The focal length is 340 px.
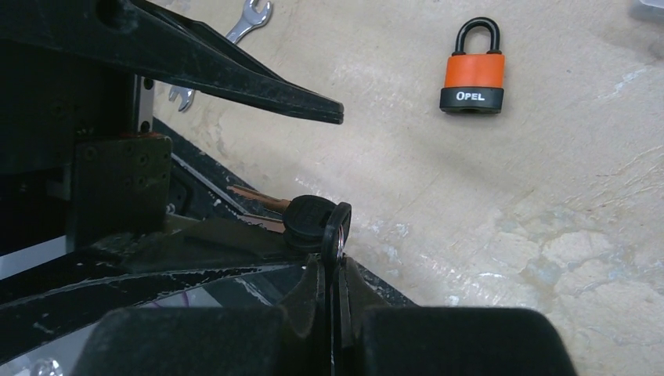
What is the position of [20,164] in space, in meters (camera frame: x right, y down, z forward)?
(-0.094, -0.008, 0.100)

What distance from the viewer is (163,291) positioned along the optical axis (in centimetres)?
12.3

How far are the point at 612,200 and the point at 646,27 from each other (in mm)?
118

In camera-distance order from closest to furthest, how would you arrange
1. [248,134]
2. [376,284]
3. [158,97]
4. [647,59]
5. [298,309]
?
1. [298,309]
2. [647,59]
3. [376,284]
4. [248,134]
5. [158,97]

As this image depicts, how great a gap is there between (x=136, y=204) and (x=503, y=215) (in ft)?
0.843

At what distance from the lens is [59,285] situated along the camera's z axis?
0.338ft

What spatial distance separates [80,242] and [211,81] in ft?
0.262

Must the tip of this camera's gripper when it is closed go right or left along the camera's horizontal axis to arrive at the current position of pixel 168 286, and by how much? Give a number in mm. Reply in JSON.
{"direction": "left", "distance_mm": 60}

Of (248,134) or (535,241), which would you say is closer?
(535,241)

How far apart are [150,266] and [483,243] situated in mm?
250

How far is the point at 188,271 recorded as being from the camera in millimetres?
124

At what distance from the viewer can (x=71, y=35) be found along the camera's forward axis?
3.31 inches

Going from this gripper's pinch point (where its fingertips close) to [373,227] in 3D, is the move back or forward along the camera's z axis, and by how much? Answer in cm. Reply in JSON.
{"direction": "forward", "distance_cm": 17.5}

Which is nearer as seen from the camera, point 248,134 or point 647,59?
point 647,59

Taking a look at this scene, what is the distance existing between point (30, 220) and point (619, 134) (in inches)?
13.21

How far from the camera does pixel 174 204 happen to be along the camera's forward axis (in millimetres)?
420

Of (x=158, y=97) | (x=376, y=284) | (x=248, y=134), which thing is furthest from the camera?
(x=158, y=97)

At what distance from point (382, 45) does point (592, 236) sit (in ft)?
0.751

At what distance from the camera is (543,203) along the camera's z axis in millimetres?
262

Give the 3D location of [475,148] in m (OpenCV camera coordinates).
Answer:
(0.113, -0.037, 0.280)

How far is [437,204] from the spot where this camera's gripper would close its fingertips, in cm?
17.4

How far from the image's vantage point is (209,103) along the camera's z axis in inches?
15.57

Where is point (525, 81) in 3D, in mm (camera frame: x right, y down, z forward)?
(144, -86, 260)

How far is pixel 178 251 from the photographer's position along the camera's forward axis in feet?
0.426

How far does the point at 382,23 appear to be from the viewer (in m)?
0.303

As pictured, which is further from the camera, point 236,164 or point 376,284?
point 236,164

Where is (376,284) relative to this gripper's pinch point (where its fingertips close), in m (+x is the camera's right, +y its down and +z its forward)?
(0.039, 0.063, 0.180)
